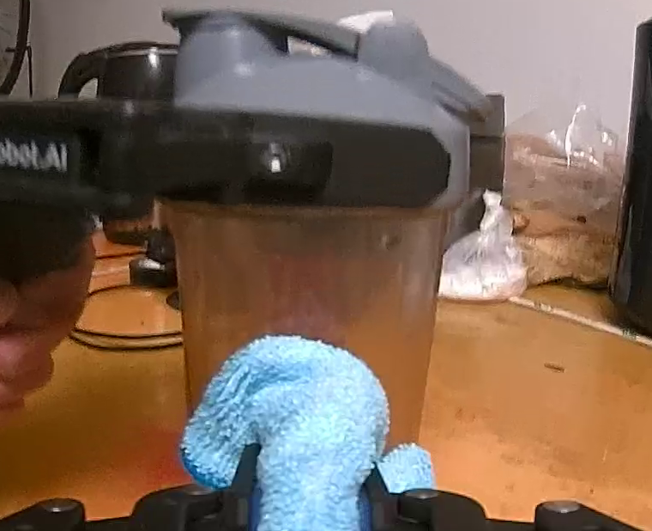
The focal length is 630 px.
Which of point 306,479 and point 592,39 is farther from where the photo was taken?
point 592,39

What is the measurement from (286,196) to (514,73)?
0.972 meters

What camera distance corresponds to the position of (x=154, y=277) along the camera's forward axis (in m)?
0.632

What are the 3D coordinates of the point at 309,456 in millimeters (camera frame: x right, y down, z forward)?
(-3, 34, 111)

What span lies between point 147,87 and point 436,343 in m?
0.515

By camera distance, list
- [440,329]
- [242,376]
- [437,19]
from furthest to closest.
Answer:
[437,19] > [440,329] > [242,376]

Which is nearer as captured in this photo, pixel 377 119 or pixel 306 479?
pixel 306 479

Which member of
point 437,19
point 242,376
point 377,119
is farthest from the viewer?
point 437,19

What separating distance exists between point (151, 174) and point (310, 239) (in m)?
0.055

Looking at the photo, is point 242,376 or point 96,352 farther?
point 96,352

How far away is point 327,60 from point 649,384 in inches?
14.95

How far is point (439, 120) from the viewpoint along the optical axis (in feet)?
0.498

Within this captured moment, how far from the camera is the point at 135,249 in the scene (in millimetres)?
785

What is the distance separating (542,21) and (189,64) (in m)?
0.936

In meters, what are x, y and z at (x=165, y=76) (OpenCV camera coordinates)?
(-0.205, -0.246, 0.784)

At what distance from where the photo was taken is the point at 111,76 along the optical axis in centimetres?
78.7

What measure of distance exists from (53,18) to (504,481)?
2150 millimetres

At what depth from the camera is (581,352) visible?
1.593 ft

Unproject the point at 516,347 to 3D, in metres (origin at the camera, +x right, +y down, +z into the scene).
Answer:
(0.152, 0.064, 0.493)

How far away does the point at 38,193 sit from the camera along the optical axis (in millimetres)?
107

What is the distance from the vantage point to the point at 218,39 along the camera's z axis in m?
0.164

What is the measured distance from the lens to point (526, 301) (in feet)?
2.015

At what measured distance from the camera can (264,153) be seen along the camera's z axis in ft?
0.409
